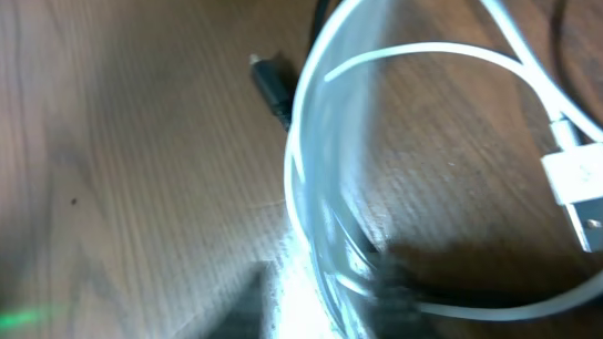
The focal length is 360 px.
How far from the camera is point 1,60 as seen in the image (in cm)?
32.2

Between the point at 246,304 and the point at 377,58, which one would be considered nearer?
the point at 246,304

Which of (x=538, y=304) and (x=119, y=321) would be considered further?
(x=119, y=321)

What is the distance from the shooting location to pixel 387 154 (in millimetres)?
122

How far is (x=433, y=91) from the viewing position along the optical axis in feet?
0.382

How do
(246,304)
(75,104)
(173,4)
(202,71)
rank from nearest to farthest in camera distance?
1. (246,304)
2. (202,71)
3. (173,4)
4. (75,104)

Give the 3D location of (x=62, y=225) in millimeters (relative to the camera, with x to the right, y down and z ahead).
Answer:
(-150, 35, 229)

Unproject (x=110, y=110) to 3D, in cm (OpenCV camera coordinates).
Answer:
(-11.4, -3.6, 21.7)

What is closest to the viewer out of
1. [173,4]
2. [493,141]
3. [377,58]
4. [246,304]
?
[246,304]

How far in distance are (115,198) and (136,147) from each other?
31 mm

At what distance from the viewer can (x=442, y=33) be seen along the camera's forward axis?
11.7 cm

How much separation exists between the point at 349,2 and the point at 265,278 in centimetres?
11.1

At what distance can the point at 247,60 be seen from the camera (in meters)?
0.163

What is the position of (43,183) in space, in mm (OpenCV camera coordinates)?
(-177, 9, 250)

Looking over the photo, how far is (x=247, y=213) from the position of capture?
151mm

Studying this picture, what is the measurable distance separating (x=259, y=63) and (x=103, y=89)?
0.425 feet

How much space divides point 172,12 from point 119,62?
0.050 metres

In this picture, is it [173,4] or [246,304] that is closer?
[246,304]

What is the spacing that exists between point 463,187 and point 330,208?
4.5 centimetres

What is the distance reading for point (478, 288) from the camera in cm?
10.2

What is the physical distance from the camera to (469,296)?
0.338 feet

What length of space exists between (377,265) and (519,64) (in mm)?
75

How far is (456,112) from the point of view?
0.112m
